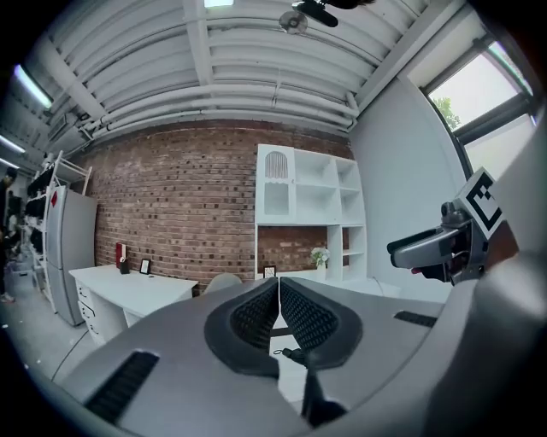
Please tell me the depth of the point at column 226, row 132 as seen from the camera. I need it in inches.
about 49.9 in
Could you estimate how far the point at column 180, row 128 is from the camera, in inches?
about 45.8 in
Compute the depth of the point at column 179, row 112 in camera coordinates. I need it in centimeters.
about 102.6 cm
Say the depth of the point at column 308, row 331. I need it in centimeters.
about 6.7 cm
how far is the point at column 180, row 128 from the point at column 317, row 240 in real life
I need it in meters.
about 2.060 m
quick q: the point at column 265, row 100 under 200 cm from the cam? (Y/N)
Y
